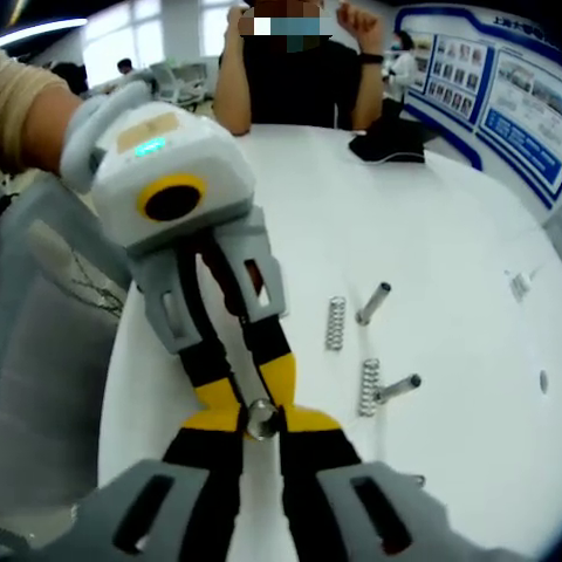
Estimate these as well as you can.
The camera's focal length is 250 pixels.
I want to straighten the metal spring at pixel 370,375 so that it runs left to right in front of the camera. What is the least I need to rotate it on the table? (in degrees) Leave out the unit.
79

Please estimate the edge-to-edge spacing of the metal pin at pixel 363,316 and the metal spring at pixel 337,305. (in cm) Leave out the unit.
1.2

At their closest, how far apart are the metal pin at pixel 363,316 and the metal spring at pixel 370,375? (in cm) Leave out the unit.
3.7

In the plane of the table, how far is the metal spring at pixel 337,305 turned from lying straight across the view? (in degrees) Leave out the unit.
78

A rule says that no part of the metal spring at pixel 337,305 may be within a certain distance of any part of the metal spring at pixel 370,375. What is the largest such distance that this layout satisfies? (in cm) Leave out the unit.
2.5

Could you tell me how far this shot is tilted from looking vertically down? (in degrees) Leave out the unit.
36

